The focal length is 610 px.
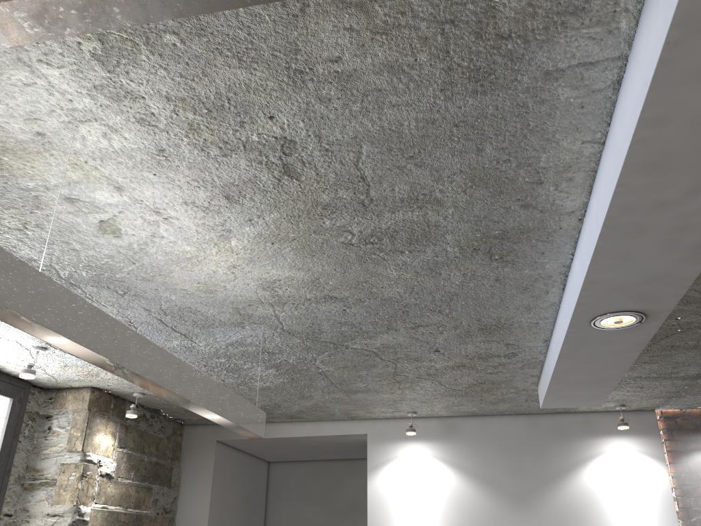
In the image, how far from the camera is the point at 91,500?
12.7 ft

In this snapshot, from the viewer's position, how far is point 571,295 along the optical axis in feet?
7.63

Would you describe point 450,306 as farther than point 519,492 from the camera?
No

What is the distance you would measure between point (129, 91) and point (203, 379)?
1081 mm

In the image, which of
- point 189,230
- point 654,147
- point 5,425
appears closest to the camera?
point 654,147

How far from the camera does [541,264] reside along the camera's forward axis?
2.27 metres

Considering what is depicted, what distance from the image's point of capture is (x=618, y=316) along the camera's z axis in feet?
7.68

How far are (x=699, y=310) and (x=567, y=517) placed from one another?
230 cm

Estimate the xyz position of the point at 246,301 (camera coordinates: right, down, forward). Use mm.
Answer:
(-451, 164, 2622)

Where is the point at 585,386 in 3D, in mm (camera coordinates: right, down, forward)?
(1298, 682, 3351)

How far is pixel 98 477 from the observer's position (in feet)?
13.0

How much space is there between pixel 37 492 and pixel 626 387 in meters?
3.78

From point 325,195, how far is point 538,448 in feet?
11.5

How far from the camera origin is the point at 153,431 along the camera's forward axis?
4671mm

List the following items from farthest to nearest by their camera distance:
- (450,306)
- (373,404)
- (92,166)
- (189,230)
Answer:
1. (373,404)
2. (450,306)
3. (189,230)
4. (92,166)

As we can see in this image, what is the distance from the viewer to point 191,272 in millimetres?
2356

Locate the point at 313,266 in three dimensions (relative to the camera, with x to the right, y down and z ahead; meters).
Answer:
(-0.14, 0.01, 2.30)

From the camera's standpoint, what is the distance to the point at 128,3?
42.9 inches

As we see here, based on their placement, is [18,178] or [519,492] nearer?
[18,178]

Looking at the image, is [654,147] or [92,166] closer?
[654,147]

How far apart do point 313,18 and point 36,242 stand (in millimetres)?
1441

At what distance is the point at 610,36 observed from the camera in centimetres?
127

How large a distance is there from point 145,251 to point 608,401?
3.46 m
